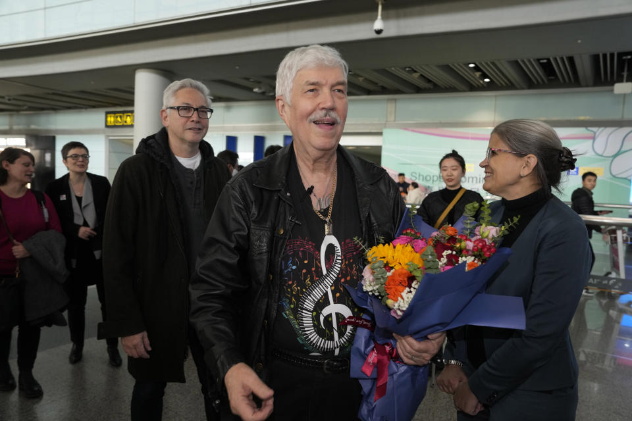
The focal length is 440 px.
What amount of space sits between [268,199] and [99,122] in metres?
17.4

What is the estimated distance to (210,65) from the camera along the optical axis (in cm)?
820

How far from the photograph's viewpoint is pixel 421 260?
132cm

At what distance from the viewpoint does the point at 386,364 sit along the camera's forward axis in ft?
4.67

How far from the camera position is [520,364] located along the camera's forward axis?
5.29 ft

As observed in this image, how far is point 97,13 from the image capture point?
25.3ft

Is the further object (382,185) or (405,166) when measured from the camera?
(405,166)

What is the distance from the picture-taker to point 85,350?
4.20 meters

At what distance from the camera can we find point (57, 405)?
3.16 metres

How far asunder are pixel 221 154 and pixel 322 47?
4624 millimetres

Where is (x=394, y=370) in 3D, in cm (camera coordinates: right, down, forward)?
(26, 52, 144)

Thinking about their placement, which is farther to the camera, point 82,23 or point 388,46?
point 82,23

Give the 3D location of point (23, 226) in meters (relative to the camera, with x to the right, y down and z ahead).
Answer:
(-2.28, 0.13, 3.44)

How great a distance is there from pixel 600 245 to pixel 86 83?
11.3m

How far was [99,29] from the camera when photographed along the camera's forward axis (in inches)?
305

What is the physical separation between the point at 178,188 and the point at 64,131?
58.6ft

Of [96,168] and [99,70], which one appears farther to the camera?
[96,168]

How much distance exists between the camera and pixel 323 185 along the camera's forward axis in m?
1.64

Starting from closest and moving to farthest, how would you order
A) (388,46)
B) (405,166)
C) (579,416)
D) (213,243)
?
(213,243), (579,416), (388,46), (405,166)

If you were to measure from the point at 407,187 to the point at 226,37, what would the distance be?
19.3ft

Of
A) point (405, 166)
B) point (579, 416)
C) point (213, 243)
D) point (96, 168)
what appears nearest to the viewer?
point (213, 243)

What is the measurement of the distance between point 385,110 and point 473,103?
2263 mm

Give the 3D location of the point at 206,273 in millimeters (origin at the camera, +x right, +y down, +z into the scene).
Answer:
(-353, 205, 1425)
